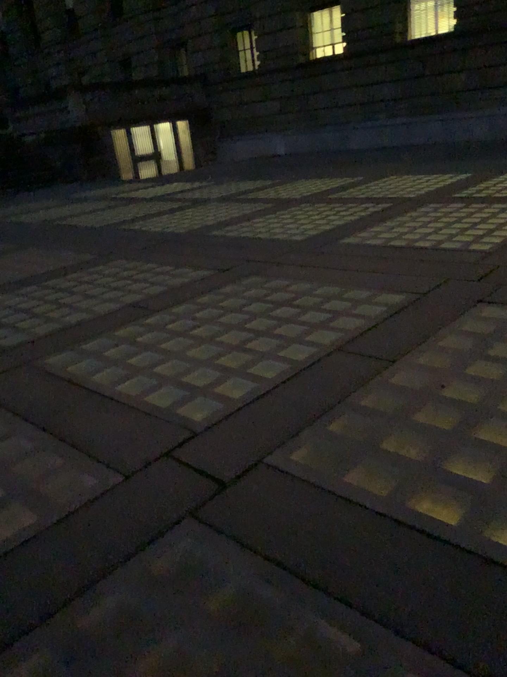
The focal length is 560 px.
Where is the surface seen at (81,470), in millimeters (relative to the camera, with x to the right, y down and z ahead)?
(-741, 606, 2445)

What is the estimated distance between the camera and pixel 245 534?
6.40ft

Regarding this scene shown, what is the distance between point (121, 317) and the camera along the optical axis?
443cm

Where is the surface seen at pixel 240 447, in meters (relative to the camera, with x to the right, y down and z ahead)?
(-0.05, 0.51, 2.49)

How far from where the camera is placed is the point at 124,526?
2.06 meters

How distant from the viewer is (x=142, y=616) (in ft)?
5.47

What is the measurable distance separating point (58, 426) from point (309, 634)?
5.81ft

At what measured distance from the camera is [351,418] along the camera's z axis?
2.61 meters

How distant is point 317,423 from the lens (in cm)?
260

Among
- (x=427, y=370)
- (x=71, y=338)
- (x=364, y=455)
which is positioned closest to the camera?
(x=364, y=455)

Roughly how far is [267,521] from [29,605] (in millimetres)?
807

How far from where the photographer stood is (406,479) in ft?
7.00

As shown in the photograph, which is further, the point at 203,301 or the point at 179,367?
the point at 203,301

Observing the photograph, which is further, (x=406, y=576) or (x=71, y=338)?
(x=71, y=338)

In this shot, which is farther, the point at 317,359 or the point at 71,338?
the point at 71,338

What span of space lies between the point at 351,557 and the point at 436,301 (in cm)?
250

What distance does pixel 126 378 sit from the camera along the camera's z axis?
131 inches

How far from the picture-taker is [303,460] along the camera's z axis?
2.34m

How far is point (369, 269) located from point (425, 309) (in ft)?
3.60

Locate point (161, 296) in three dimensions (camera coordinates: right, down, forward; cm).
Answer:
(-78, -30, 481)

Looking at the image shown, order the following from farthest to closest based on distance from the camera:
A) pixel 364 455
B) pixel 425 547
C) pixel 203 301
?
pixel 203 301, pixel 364 455, pixel 425 547

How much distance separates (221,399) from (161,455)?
55 cm

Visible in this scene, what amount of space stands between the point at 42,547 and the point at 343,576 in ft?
3.49
